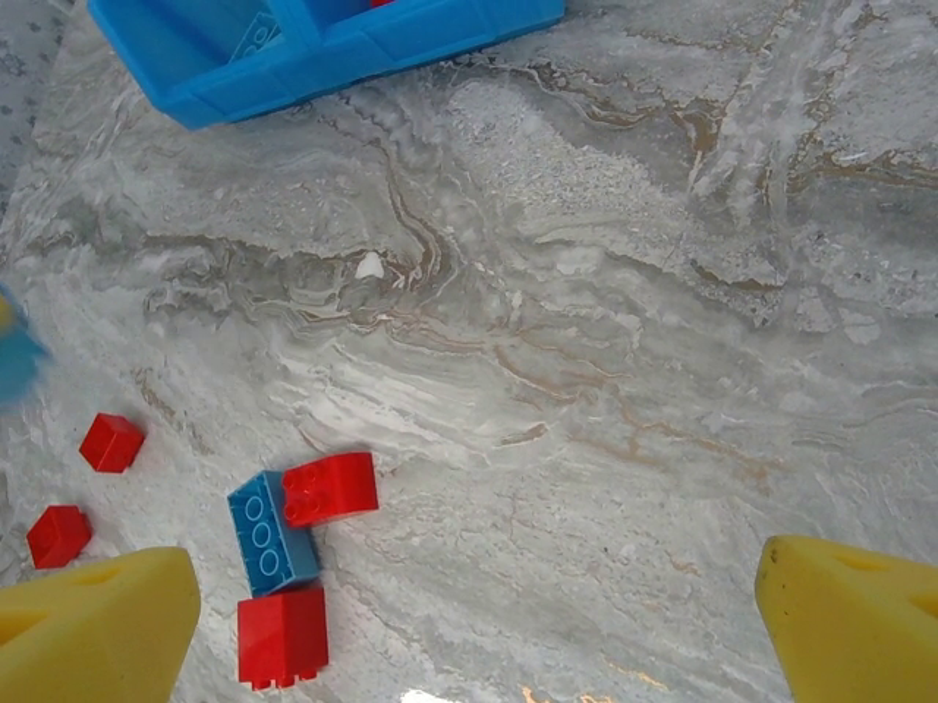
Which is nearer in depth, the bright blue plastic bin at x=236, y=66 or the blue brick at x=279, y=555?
the blue brick
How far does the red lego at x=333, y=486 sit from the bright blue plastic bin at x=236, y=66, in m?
0.283 m
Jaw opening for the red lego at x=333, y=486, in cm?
3.1 cm
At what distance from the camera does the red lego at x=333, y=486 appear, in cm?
30.2 cm
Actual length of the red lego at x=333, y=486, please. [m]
0.050 m
